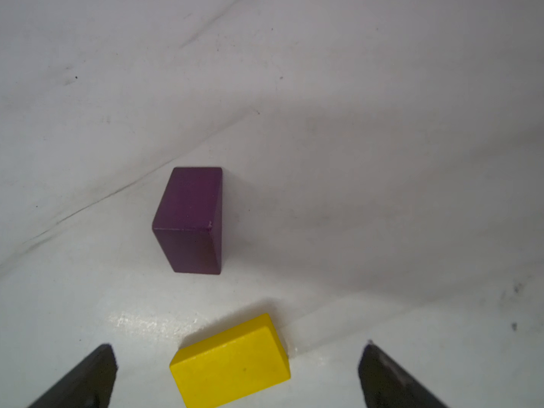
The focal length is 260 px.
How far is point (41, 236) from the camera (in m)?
0.162
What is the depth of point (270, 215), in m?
0.144
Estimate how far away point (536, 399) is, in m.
0.133
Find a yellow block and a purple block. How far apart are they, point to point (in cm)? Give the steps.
Yellow block: at (230, 364), depth ≈ 13.6 cm
Purple block: at (192, 218), depth ≈ 12.2 cm
Gap across the image ≈ 7.6 cm
Depth gap = 13.6 - 12.2 = 1.4 cm
Total distance = √(gap across the image² + depth gap²) = √(7.6² + 1.4²) = 7.7 cm
